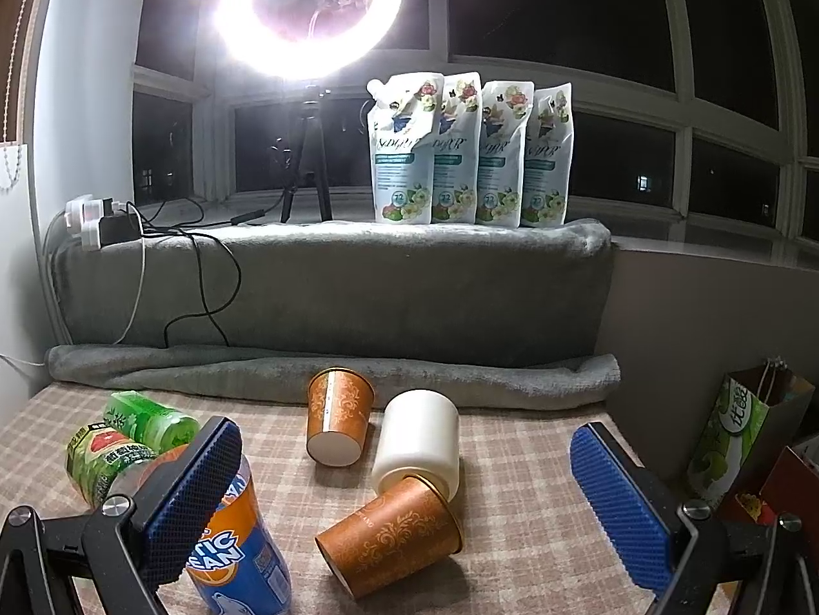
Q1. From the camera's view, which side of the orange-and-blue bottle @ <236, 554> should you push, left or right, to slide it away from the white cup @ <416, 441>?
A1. Right.

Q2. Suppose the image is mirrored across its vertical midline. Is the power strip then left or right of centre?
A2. Right.

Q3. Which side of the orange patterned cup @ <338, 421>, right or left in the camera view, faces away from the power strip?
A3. Right.

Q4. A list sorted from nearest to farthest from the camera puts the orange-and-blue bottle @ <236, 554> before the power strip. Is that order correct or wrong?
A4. Correct.

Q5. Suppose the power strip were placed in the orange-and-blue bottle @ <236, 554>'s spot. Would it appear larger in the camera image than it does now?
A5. Yes.

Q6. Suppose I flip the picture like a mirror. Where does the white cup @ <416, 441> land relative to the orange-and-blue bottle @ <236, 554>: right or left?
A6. Left.

